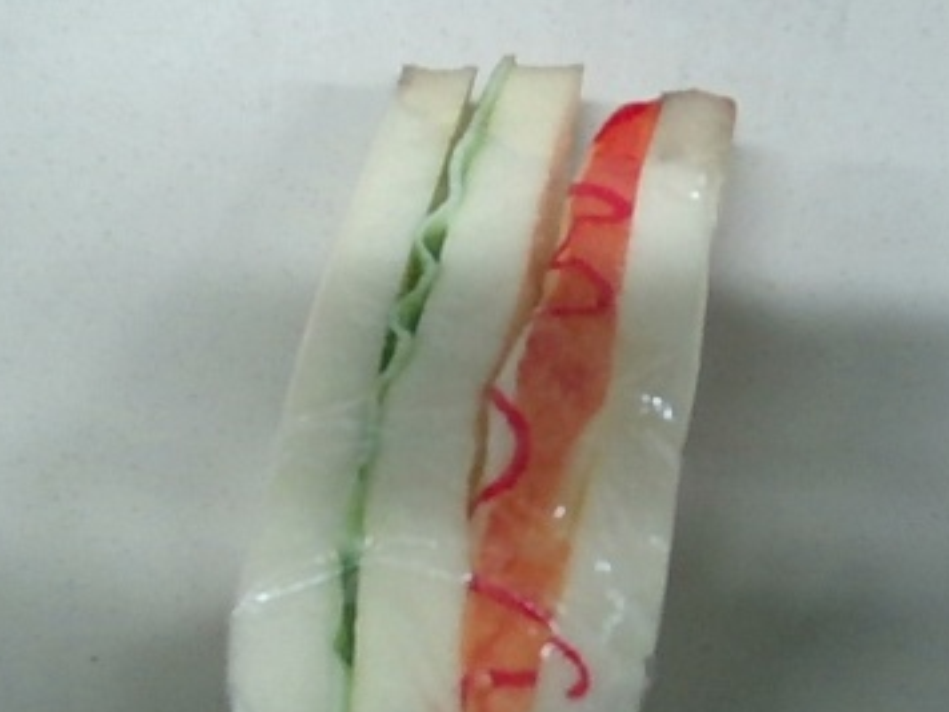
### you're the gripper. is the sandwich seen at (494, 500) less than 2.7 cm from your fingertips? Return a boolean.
false

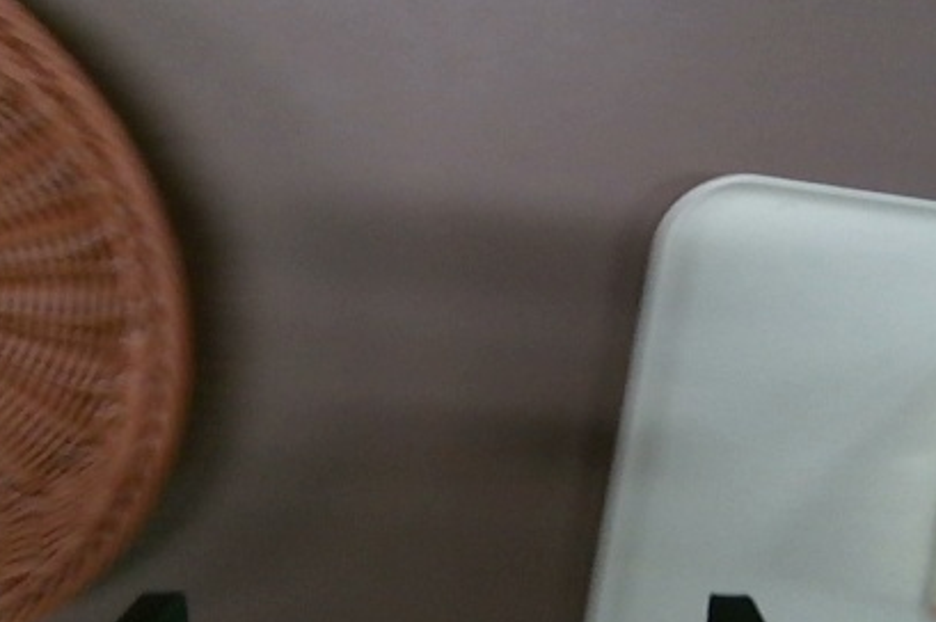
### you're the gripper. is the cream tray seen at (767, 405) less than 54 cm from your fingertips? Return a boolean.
true

